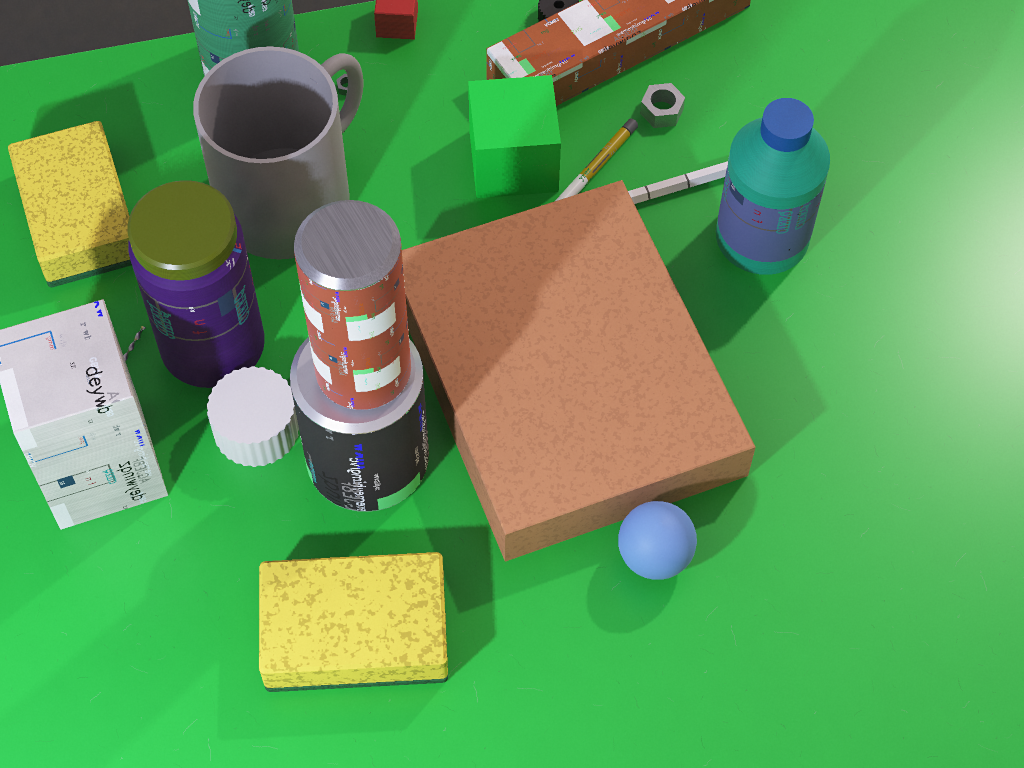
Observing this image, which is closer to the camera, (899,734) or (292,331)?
(899,734)

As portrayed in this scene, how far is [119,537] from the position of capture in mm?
1137

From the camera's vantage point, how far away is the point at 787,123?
3.706 ft

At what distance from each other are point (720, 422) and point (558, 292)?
0.130 metres

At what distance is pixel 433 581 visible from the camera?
1088mm

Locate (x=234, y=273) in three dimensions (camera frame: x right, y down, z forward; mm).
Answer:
(-158, -63, 1092)

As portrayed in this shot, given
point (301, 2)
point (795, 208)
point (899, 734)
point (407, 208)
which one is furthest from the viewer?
point (301, 2)

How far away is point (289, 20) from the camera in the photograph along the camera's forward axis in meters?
1.248

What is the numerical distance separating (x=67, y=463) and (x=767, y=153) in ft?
1.460

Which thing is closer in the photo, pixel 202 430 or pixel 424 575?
pixel 424 575

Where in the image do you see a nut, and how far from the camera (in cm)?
[666,96], 128.6 cm

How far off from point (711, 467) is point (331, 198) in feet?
0.964

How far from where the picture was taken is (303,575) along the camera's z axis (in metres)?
1.090

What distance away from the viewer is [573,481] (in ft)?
3.647

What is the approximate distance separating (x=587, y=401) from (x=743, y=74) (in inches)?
11.75

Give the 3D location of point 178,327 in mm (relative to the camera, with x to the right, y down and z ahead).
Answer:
(-194, -33, 1116)

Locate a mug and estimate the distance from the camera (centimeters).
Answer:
[275, 123], 124.2 centimeters

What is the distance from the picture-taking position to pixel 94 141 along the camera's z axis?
1.233 metres

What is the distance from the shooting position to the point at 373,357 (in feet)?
3.285
